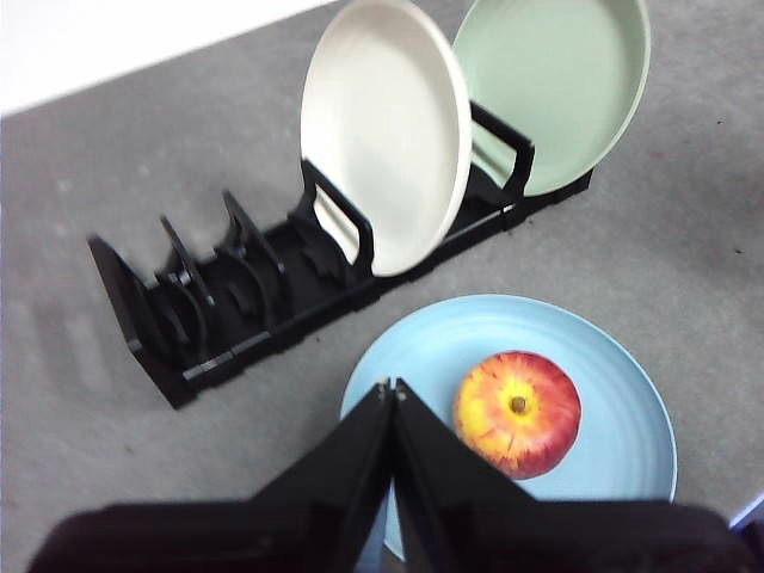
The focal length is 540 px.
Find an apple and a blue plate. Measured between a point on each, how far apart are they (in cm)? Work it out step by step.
Apple: pixel (516, 402), depth: about 29.9 cm
Blue plate: pixel (622, 456), depth: about 33.2 cm
Gap across the image: about 8.2 cm
Depth gap = 33.2 - 29.9 = 3.3 cm
Distance = sqrt(gap across the image^2 + depth gap^2) = sqrt(8.2^2 + 3.3^2) = 8.8 cm
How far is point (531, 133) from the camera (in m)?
0.47
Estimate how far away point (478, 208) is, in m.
0.46
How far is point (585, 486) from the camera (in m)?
0.33
